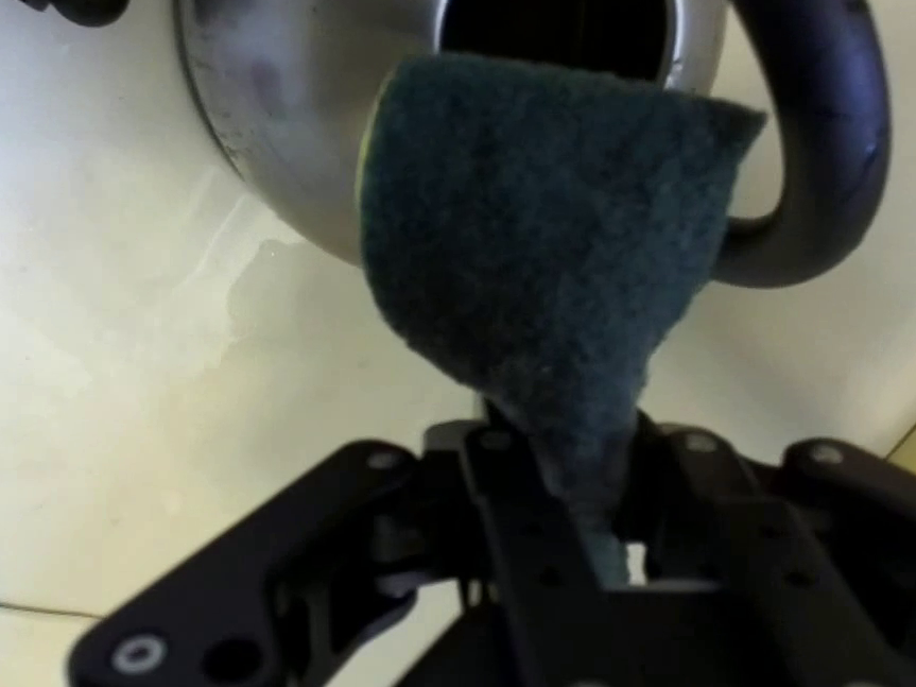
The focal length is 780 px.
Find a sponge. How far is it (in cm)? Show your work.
Pixel: (548, 173)
Edges: (362, 248), (660, 340)
Span in pixels = sqrt((660 - 362)**2 + (340 - 248)**2) = 312 px
True span ~ 5.5 cm
Distance from the camera = focal length * true span / span in pixels = 780 * 5.5 / 312 = 13.8 cm
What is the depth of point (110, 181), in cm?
31.1
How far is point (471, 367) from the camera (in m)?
0.14
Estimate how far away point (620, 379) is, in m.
0.13
